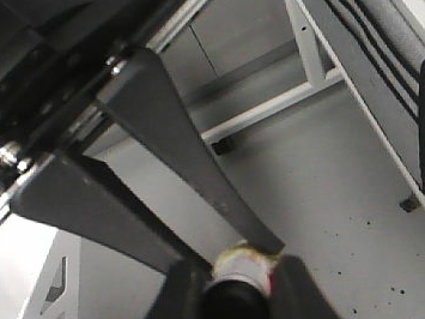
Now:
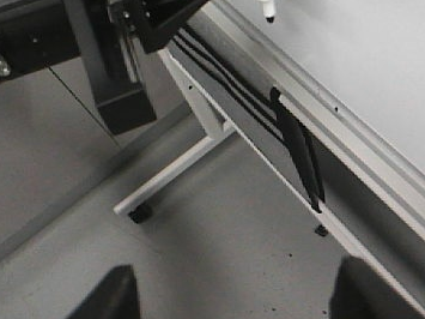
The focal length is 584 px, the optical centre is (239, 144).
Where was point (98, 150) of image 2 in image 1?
[194, 73]
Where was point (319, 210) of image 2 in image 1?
out of view
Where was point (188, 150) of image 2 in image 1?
[285, 92]
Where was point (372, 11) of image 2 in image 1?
out of view
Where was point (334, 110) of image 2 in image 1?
out of view
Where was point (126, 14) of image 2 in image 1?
moved
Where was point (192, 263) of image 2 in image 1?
[265, 206]
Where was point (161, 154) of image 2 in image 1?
[255, 89]
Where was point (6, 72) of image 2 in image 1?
moved
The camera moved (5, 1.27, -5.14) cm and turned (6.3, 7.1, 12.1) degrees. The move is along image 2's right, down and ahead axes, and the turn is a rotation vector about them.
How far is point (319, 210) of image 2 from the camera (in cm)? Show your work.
Same point in image 1: out of view, so can't triangulate
Estimated depth: about 79.3 cm
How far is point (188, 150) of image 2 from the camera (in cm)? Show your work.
Same point in image 1: (285, 92)
Lens distortion: small
Corrected for the turn = (285, 92) rotated by (-6.3, -7.1, -12.1) degrees = (208, 155)
Disparity in x = 208 - 188 = 20 px
Pixels from centre = 208 - 239 = -31 px
Depth = (focal length * move right - pixels from centre * move ahead) / disparity = (584 * 5 - (-31) * (-5.14)) / 20 = (2920 - 159.34) / 20 = 2760.66 / 20 = 138.0 cm
